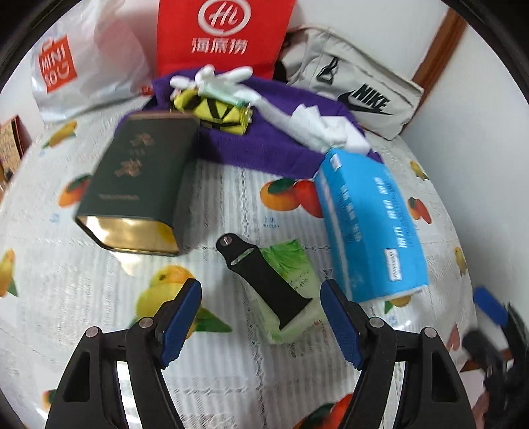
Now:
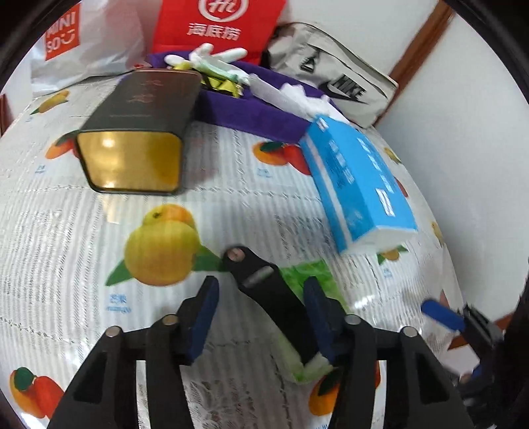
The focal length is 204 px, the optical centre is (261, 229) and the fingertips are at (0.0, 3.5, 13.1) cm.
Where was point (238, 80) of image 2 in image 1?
[247, 105]
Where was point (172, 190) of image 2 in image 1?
[175, 252]
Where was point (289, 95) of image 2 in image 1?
[302, 122]
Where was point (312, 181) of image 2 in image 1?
[324, 225]
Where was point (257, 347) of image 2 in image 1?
[246, 394]
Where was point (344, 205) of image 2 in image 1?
[350, 263]
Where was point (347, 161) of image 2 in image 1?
[357, 213]
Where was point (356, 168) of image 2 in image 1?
[366, 222]
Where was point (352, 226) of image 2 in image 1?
[354, 288]
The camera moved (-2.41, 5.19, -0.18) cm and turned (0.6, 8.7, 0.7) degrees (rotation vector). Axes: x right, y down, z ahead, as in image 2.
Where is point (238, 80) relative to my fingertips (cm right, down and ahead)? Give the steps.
Same point in image 1: (247, 105)
Lens distortion: too large to triangulate
Depth by eye ≈ 23.1 cm
Right of the camera ≈ -3.2 cm
Down from the camera ≈ -21.3 cm
From the fingertips = (right, down, depth) - fingertips = (-3.2, -21.3, 23.1) - (0.0, 3.5, 13.1) = (-3.2, -24.8, 10.0) cm
Would the fingertips close on that exact spot? no
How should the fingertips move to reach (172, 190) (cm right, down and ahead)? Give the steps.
Same point in image 1: (175, 252)
Lens distortion: too large to triangulate
Depth by eye ≈ 14.4 cm
Right of the camera ≈ -6.9 cm
Down from the camera ≈ -3.0 cm
From the fingertips = (right, down, depth) - fingertips = (-6.9, -3.0, 14.4) - (0.0, 3.5, 13.1) = (-6.9, -6.5, 1.3) cm
Would the fingertips close on that exact spot? no
